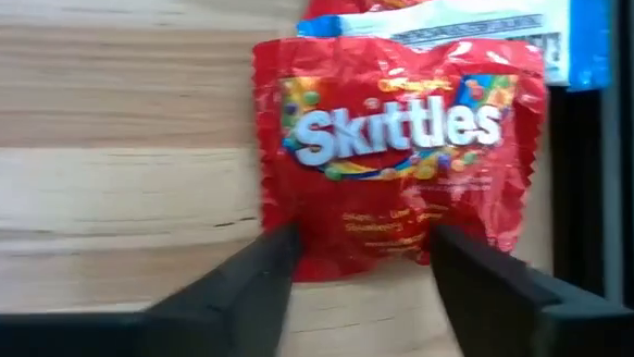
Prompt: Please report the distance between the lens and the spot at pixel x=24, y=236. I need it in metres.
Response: I'd estimate 0.092 metres.

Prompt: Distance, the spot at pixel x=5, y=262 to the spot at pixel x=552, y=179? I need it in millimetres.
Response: It comes to 165 millimetres.

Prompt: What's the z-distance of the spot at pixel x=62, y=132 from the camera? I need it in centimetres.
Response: I'd estimate 9.2 centimetres.

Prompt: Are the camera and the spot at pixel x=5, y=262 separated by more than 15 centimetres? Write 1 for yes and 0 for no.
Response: 0

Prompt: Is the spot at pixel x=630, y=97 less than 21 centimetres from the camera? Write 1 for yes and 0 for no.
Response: 1

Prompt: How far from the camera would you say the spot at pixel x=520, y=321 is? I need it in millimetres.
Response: 61 millimetres.

